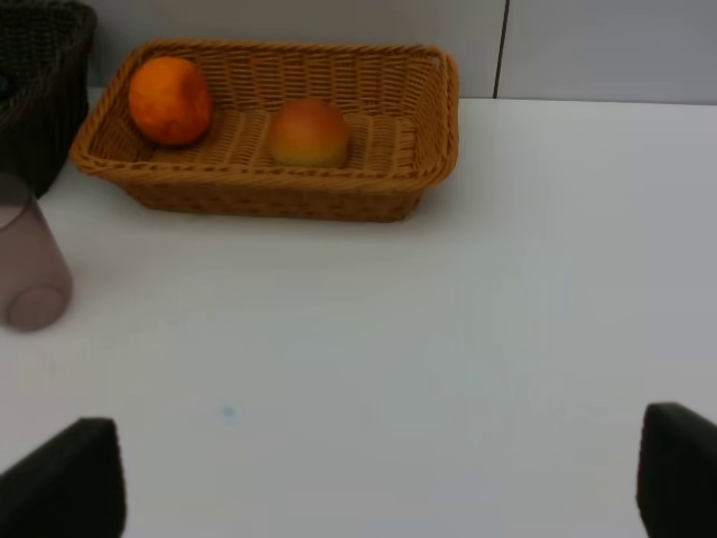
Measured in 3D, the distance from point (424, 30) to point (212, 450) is 41.0 cm.
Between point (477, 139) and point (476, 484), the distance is 33.6 cm.
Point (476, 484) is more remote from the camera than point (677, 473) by 28.4 cm.
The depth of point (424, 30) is 61.1 cm.
